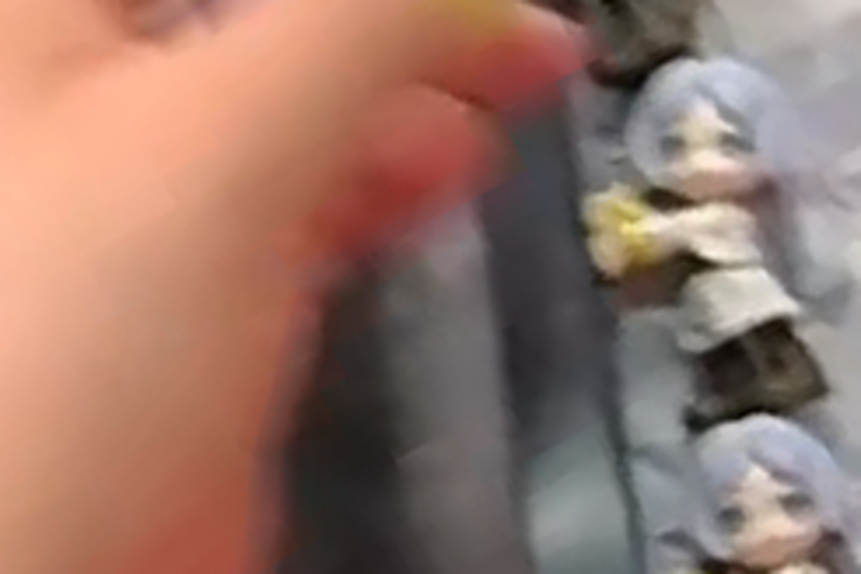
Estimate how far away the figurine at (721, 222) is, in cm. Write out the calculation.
Opposite edges: (671, 62), (733, 420)
Physical size ≈ 6.4 cm
Apparent size = √((733 − 671)² + (420 − 62)²) = 363 px
Focal length ≈ 2450 px
Distance from the camera = focal length × physical size / apparent size = 2450 × 6.4 / 363 = 43.2 cm
